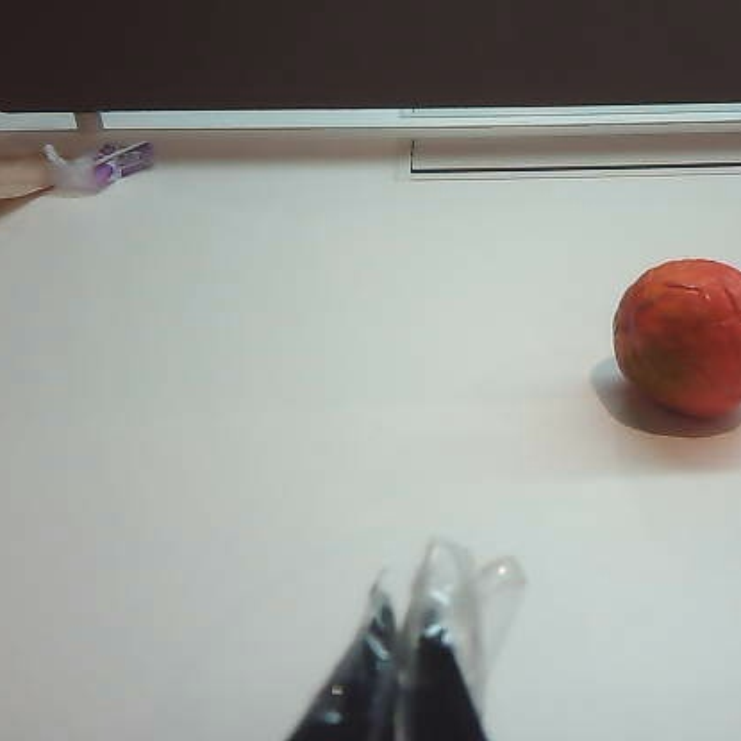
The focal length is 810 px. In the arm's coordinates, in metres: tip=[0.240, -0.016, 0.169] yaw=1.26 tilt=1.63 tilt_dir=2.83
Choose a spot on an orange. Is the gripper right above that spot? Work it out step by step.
Orange: pixel (695, 336)
Where the gripper would land: below the image
Gap right in the image ~ 0.098 m
Gap up in the image ~ 0.247 m
Image right, in the arm's axes = (cos(yaw), sin(yaw)) = (cos(1.26), sin(1.26)) = (0.306, 0.952)
Image up, in the arm's axes = (-sin(yaw), cos(yaw)) = (-0.952, 0.306)
Move = gap right * image right + gap up * image up = 0.098 * (0.306, 0.952) + 0.247 * (-0.952, 0.306) = (-0.205, 0.169) m
New position = tip + move = (0.240, -0.016) + (-0.205, 0.169) = (0.035, 0.153) m
Distance to move = sqrt((-0.205)**2 + 0.169**2) = 0.266 m
Lined up (within 0.02 m)? 0.266 >= 0.02, so no
